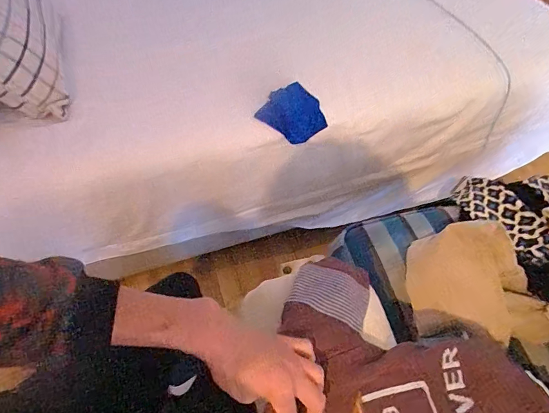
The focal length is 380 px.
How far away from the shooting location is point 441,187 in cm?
121.5

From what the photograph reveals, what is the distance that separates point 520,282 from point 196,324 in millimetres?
592

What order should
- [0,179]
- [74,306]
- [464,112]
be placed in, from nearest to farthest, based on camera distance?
[74,306] < [0,179] < [464,112]

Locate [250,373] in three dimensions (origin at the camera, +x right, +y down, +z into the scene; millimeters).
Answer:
(-23, 160, 362)

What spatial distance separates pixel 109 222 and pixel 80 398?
66.2 centimetres

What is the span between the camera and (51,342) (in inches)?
11.40

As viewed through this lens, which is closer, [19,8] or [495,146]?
[19,8]

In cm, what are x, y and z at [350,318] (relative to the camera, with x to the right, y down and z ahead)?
(9.6, 14.1, 47.7)

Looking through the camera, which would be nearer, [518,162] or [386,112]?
[386,112]

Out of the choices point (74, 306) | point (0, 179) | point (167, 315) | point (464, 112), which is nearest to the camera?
point (74, 306)

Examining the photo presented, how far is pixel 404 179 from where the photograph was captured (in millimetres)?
1128

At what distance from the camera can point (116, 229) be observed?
0.93 metres

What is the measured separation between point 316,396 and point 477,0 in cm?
105.2

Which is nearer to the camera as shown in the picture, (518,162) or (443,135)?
(443,135)

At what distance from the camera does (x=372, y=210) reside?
1.22 meters

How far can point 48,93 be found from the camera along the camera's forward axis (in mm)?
845

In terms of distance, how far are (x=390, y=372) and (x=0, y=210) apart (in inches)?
33.60

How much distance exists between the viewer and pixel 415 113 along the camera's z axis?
94.2 centimetres

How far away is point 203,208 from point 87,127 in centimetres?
32.5

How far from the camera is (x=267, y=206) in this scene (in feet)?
3.37

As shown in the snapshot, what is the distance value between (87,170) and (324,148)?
1.809 ft

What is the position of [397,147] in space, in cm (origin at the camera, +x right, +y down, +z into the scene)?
(33.2, -15.9, 101.8)

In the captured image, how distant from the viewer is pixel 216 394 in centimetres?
36.2
